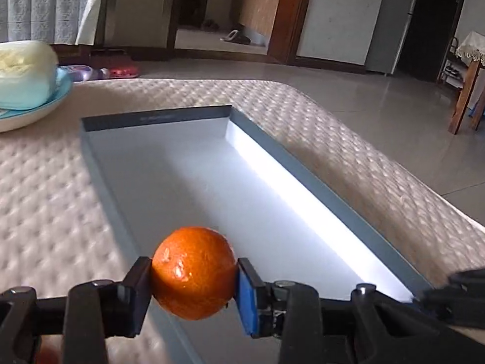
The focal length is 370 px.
If the cabbage were pushed sideways toward the image's nearest edge, would it go left or right? Format: JSON
Answer: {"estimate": "left"}
Which is nearer the left edge of the frame, the cabbage or the tangerine at (193,266)? Format: JSON
Answer: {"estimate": "the cabbage"}
If each were laid down on its own shelf, which would need the shorter shelf, the tangerine at (193,266) or the cabbage? Format: JSON
Answer: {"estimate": "the tangerine"}
If claim one is that the cabbage is narrower than the tangerine at (193,266) and claim two is that the cabbage is wider than the tangerine at (193,266), which is mistaken, claim one or claim two? Format: JSON
Answer: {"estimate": "claim one"}
